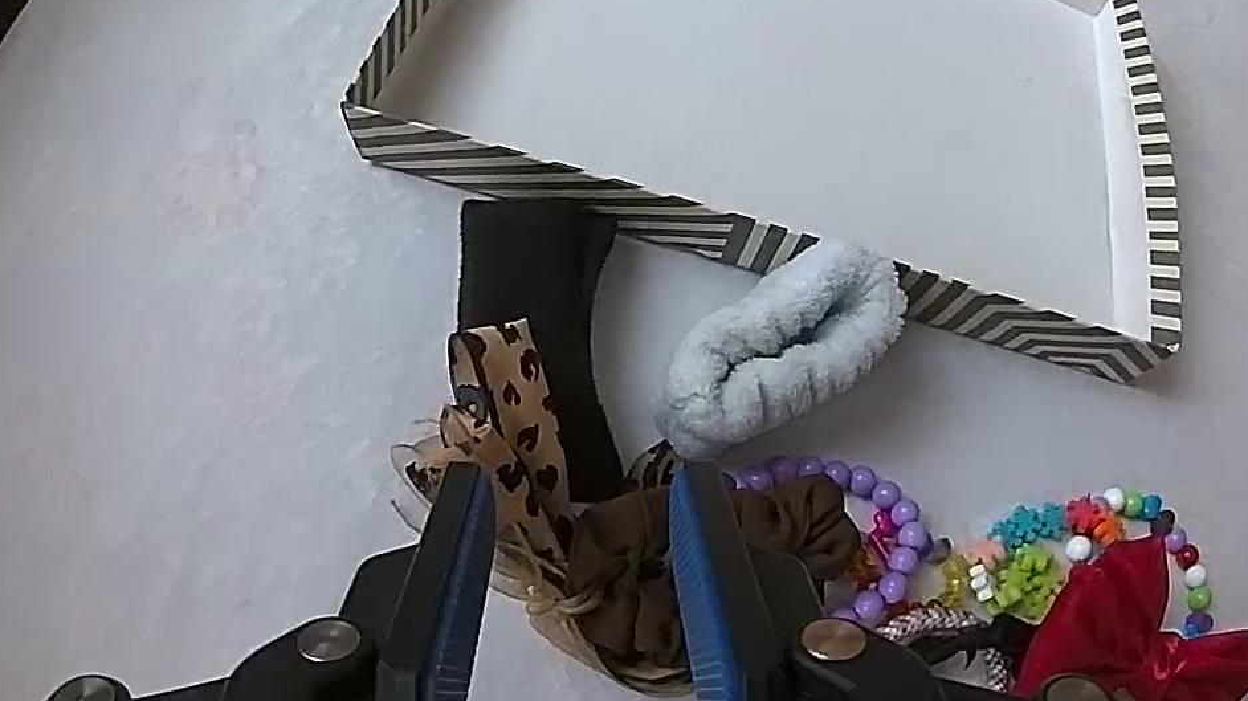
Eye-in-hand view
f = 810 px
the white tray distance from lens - 35.7 cm
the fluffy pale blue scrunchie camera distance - 24.4 cm
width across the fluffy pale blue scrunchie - 3.8 cm
